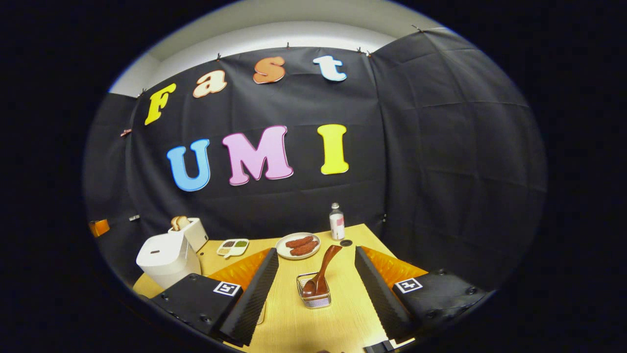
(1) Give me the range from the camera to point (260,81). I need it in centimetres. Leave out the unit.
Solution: 71.4
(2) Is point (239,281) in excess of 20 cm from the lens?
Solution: nope
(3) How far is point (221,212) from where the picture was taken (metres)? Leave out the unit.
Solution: 0.755
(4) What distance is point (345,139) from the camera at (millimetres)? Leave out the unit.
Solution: 869
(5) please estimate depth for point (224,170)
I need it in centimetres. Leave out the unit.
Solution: 73.4
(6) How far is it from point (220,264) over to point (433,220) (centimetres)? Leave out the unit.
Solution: 106.6
